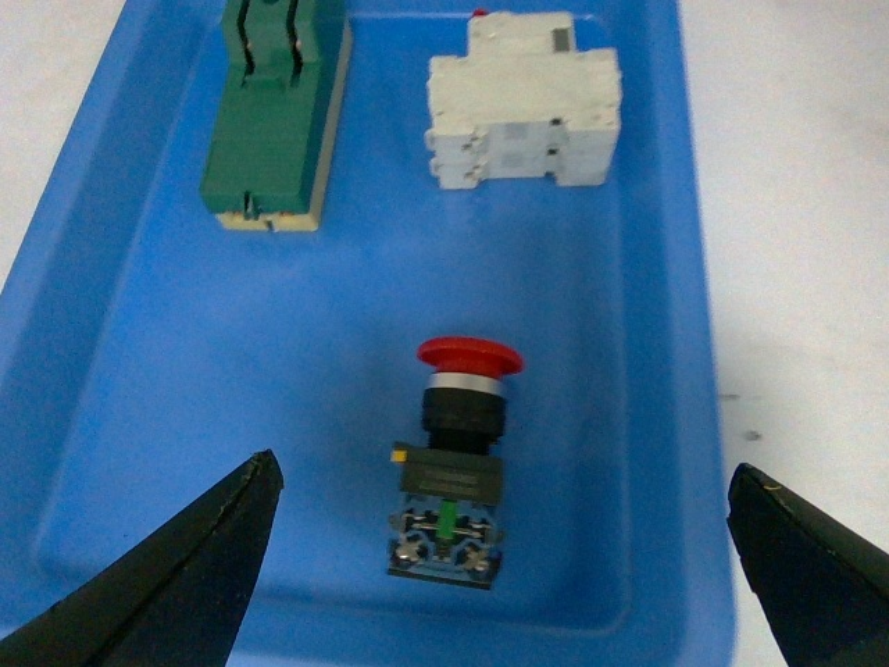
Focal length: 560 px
Q: After flipping this image so left swaps with right, is the green-and-cream strip on the left or right?
a. left b. right
A: b.
Q: Horizontally in the camera view, the space between the white terminal block seen at (520, 106) and the green-and-cream strip lies on which side of the white terminal block seen at (520, 106), right or left?
a. right b. left
A: b.
